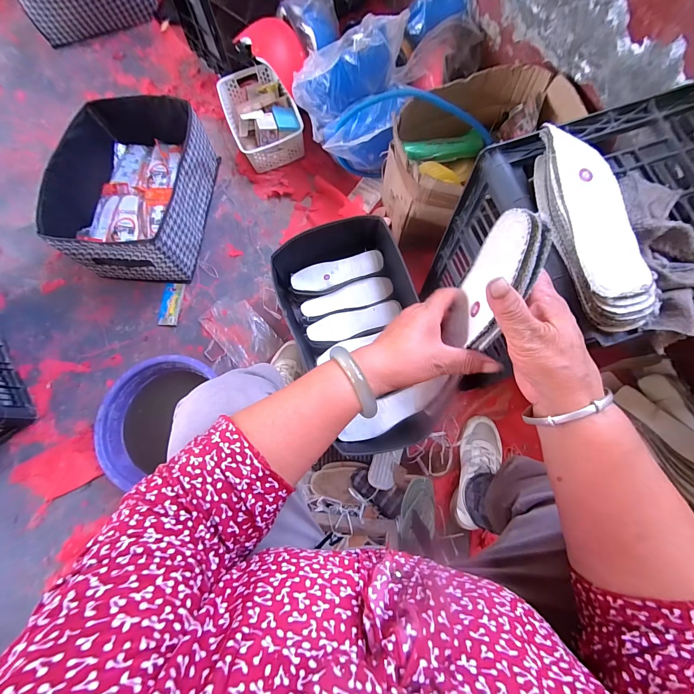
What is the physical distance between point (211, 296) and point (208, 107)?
0.684m

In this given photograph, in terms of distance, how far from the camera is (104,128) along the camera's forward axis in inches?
35.50

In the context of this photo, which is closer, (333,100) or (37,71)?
(333,100)

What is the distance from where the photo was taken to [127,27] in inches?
46.92

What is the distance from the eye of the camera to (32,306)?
0.892 m

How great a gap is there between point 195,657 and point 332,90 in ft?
3.125

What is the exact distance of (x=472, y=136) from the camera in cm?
73.7

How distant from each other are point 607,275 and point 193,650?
44.7 centimetres

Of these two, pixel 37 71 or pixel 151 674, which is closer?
pixel 151 674

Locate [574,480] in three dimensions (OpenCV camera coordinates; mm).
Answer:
(182, 107, 258)

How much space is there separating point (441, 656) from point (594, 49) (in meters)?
0.970

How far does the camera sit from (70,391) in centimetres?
84.4

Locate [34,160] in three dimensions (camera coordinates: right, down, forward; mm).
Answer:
(-1004, -601, 1036)

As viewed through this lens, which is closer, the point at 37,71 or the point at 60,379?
the point at 60,379

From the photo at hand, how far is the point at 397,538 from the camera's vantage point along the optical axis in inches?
27.53

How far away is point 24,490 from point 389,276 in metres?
1.086

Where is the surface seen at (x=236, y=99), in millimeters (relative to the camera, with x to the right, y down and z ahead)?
(-346, -773, 1006)

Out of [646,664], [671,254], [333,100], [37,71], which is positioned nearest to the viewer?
[646,664]

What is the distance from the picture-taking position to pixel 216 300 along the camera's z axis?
0.877 metres

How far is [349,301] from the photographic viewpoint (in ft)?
2.594

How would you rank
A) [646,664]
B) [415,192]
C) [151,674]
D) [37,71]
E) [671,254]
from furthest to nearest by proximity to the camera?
1. [37,71]
2. [415,192]
3. [671,254]
4. [646,664]
5. [151,674]

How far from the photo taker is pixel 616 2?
0.564 metres

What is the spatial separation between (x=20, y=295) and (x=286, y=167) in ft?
2.782
